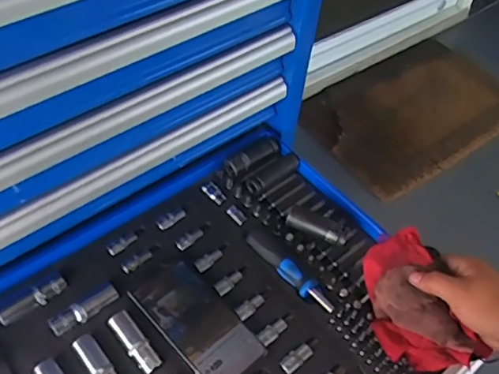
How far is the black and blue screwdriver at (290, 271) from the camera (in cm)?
64.5
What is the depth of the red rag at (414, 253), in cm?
57.4
